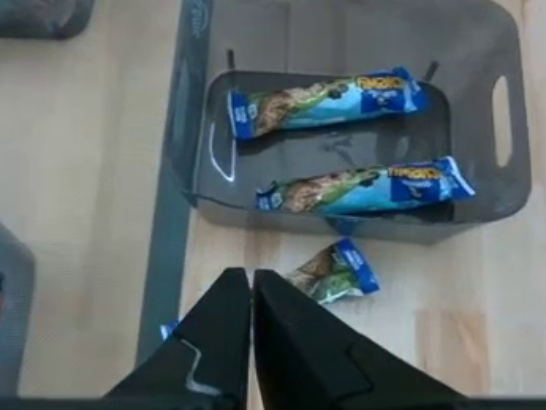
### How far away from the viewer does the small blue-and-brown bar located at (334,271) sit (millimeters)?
326 millimeters

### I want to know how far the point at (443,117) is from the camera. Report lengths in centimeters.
37.7 centimeters

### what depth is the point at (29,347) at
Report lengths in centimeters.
31.8 centimeters

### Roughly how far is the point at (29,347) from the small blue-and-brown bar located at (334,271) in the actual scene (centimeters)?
20.4 centimeters

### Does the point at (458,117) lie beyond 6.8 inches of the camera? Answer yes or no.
yes

